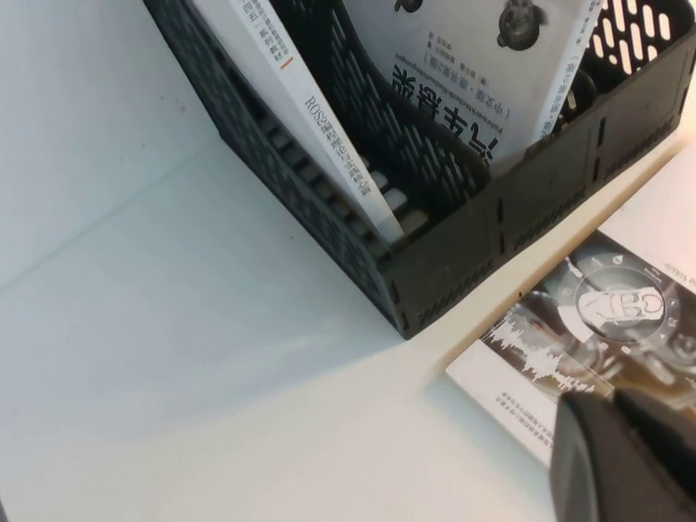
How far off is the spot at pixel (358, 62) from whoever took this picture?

430 mm.

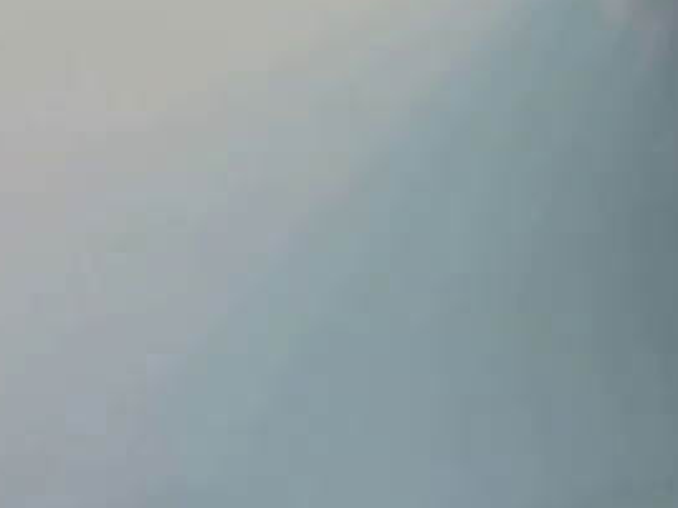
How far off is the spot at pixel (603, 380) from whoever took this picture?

649 mm.

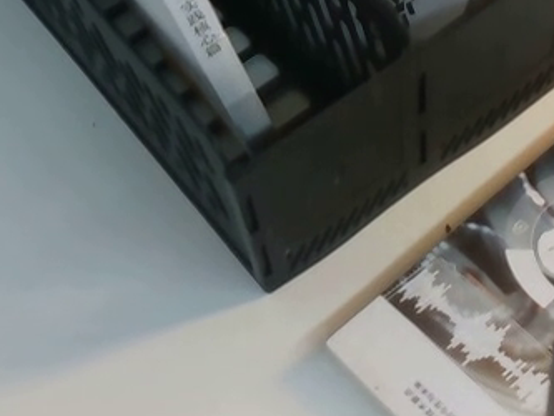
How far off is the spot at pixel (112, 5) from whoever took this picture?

379 mm.

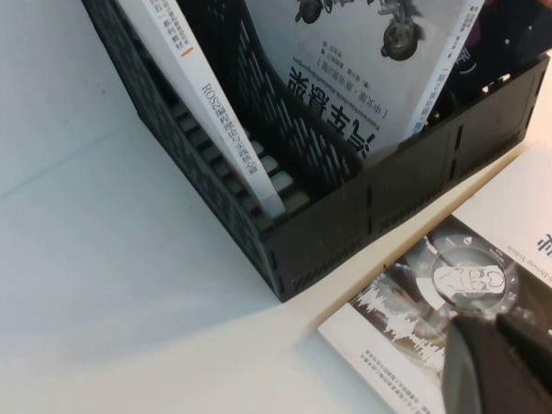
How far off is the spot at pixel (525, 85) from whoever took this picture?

409 mm.

